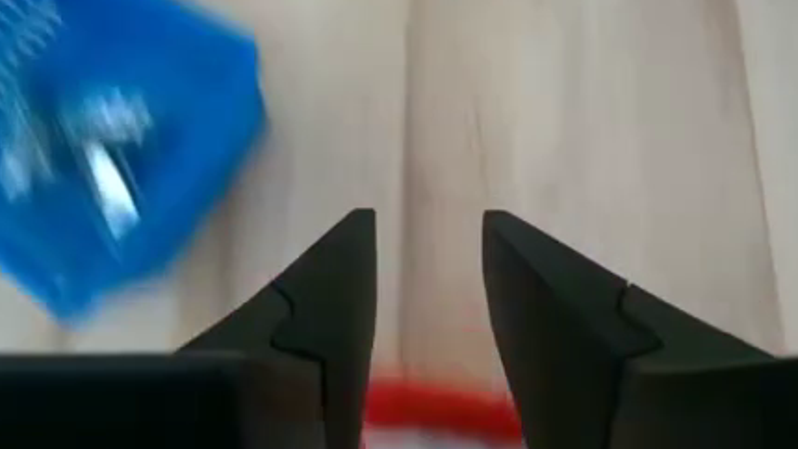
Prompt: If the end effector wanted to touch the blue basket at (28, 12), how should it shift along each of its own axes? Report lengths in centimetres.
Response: left: 17.6 centimeters, then up: 1.5 centimeters, then forward: 18.8 centimeters

